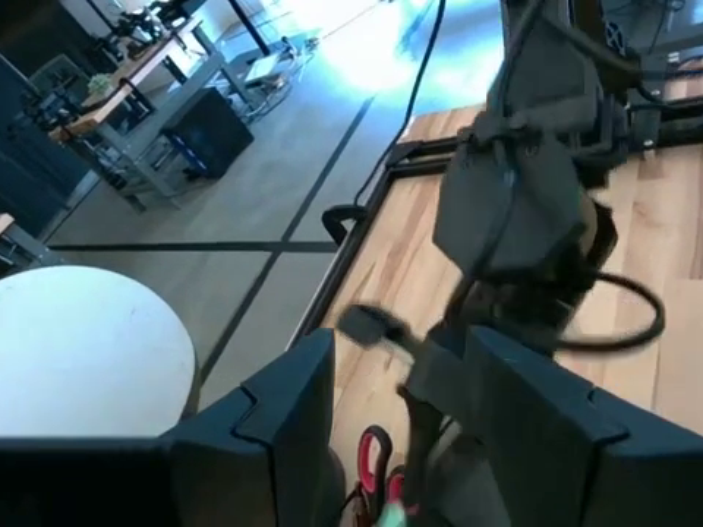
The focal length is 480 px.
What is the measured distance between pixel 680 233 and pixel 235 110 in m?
3.844

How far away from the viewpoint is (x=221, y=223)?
3.059 m

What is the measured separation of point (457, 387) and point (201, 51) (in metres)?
4.118

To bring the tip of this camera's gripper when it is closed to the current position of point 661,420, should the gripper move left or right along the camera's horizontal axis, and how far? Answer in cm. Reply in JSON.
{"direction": "right", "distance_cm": 3.0}

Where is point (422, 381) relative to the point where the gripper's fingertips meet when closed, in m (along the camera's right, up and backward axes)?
(0.025, -0.042, -0.140)

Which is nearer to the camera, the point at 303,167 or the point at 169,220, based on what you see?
the point at 303,167

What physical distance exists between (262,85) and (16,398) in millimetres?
4312

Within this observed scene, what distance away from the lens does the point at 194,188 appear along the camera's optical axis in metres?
3.661

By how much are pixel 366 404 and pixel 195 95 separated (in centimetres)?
335.2

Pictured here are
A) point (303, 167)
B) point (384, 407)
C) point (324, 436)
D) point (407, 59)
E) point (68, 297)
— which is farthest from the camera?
point (407, 59)

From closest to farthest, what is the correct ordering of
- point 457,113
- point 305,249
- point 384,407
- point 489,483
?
point 489,483, point 384,407, point 457,113, point 305,249

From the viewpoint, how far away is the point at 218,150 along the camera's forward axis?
350.5 centimetres

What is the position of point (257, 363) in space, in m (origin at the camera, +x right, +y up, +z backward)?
(-0.400, -0.426, -2.016)

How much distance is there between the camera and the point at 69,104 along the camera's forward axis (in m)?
3.066

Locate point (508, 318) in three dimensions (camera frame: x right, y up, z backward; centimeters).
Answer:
(8.5, -3.0, -25.3)

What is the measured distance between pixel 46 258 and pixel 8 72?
182.0 cm

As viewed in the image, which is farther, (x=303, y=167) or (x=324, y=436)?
(x=303, y=167)

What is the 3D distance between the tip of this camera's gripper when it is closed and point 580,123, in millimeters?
194

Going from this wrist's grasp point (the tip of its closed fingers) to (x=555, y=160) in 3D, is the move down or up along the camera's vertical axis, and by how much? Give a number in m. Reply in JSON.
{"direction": "up", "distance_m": 0.062}

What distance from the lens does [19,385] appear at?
30.3 cm

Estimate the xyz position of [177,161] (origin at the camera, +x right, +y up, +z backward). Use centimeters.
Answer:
(-134.9, 79.1, -371.3)

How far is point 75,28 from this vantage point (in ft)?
11.609

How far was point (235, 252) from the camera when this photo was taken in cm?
273.2

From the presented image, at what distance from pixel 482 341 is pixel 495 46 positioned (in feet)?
9.954

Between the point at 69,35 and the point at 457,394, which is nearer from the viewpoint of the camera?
the point at 457,394

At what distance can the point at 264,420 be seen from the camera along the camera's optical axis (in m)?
0.064

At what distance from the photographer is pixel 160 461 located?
0.035 metres
